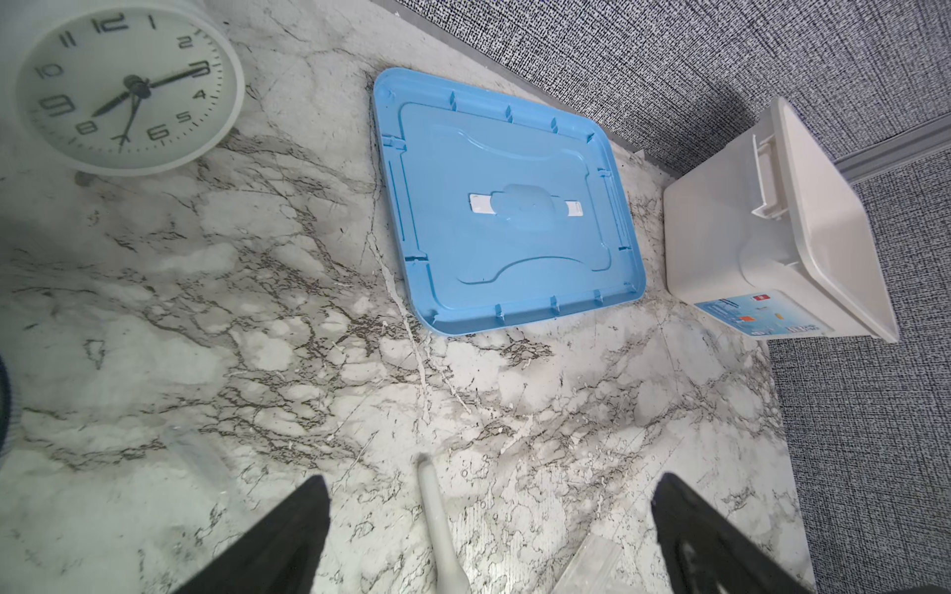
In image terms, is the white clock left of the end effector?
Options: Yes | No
Yes
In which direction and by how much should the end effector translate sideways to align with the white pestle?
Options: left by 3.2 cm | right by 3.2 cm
left by 3.2 cm
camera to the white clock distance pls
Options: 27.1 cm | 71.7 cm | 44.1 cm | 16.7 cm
16.7 cm
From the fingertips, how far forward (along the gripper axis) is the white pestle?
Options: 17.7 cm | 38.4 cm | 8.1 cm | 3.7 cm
8.1 cm
